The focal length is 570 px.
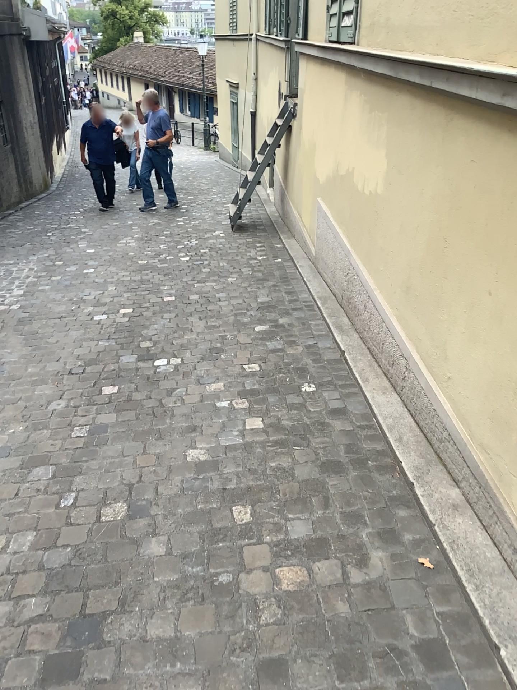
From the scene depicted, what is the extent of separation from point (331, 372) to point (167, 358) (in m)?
0.97

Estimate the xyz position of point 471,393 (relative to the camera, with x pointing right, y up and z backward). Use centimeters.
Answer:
(73, -19, -196)

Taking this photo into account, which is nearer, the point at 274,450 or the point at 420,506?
the point at 420,506

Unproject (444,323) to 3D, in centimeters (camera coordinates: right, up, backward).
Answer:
(71, 5, -216)

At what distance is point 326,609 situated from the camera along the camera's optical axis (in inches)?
64.1

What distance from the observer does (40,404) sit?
289 centimetres

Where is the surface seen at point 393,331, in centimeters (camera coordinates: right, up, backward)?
(66, 3, -280)

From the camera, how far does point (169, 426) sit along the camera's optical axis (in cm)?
263

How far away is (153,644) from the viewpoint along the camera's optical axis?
1553 millimetres

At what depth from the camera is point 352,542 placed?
1.88m

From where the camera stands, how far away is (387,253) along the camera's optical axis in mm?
2902

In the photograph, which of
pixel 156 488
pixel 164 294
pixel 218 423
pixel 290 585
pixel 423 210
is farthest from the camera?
pixel 164 294

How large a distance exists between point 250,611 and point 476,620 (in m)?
0.62

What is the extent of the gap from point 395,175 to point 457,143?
746mm

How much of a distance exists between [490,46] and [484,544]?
154cm

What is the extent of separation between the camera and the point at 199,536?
1936 millimetres

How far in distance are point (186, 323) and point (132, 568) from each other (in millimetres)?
2271

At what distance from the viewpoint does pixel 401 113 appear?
2596 mm

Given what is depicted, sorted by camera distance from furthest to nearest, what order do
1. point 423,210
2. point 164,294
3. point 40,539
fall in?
1. point 164,294
2. point 423,210
3. point 40,539

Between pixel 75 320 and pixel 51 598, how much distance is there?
103 inches

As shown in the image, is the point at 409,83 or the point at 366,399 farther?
the point at 366,399

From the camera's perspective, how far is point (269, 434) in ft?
8.32

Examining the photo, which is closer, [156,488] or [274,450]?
[156,488]
